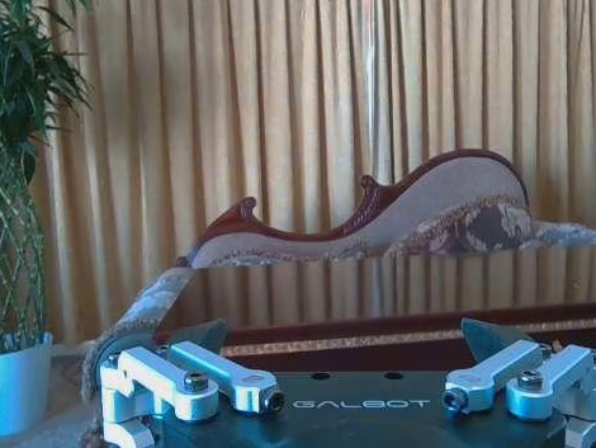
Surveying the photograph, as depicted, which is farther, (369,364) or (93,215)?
(93,215)

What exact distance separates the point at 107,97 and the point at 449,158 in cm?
182.9

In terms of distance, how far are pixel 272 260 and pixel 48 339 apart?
1.067 metres

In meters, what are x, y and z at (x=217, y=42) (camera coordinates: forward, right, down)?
(2.741, -0.442, -0.998)

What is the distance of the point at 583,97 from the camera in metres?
2.978

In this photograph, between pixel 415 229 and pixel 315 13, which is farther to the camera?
pixel 315 13

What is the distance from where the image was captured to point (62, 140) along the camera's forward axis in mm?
2721

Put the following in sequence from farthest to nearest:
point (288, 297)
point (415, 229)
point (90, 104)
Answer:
1. point (90, 104)
2. point (415, 229)
3. point (288, 297)

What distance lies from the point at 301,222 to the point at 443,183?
88.8 centimetres

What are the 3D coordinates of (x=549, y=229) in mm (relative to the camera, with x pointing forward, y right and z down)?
(2141, 1106, 22)

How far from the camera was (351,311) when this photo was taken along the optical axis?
777mm

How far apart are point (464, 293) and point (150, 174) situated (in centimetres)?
228.6

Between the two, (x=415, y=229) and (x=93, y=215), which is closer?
(x=415, y=229)

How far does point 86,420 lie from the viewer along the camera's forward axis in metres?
2.087

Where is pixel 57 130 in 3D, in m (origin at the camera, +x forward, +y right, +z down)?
(2.443, -1.159, -0.455)

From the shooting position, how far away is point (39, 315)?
2170 mm

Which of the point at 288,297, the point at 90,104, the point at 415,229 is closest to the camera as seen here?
the point at 288,297

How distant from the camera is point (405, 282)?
93.5 centimetres

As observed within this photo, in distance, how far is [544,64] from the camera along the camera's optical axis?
2.938 meters

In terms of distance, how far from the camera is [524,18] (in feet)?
9.487

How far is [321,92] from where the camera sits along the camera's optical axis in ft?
9.248

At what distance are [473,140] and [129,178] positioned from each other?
2.001 m

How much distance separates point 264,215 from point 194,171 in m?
0.458
